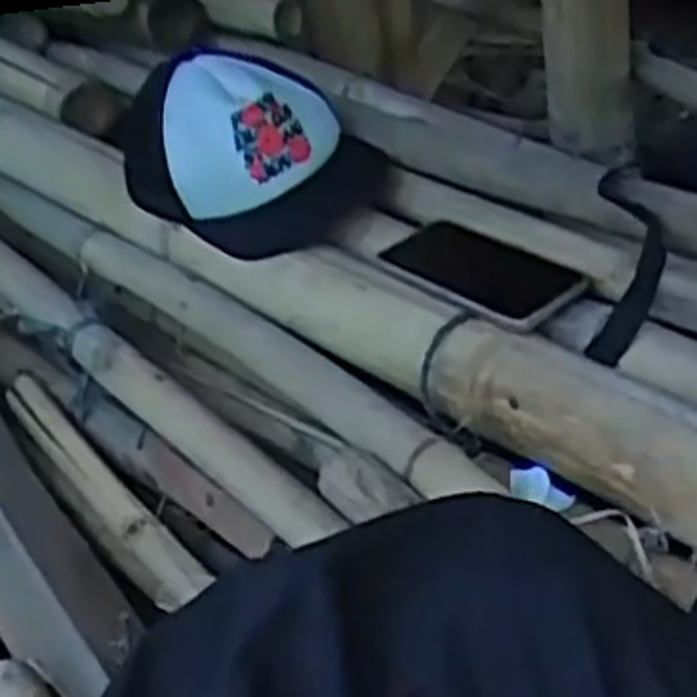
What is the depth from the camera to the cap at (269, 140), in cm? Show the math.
Edge pixels: (148, 75), (374, 195)
True size parallel to the image plane ≈ 23.8 cm
Apparent size = √((374 − 148)² + (195 − 75)²) = 256 px
Focal length ≈ 1120 px
Depth = focal length × true size / apparent size = 1120 × 23.8 / 256 = 104.1 cm
